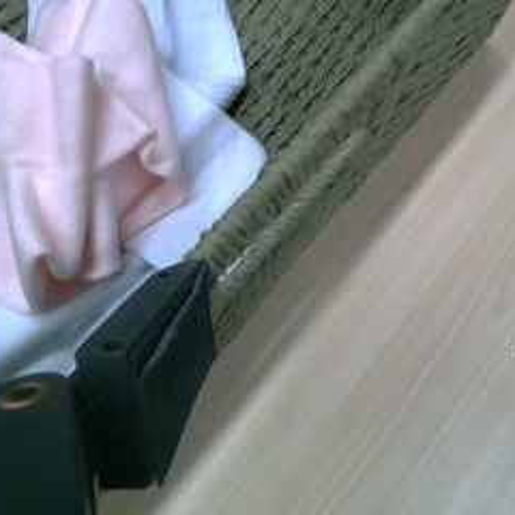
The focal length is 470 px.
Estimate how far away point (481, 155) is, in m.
0.268
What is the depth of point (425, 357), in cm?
23.5
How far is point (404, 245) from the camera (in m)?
0.248
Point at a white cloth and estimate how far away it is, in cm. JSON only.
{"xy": [22, 344], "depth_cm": 17.4}
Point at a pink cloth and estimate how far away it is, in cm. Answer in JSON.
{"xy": [48, 121], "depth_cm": 16.8}
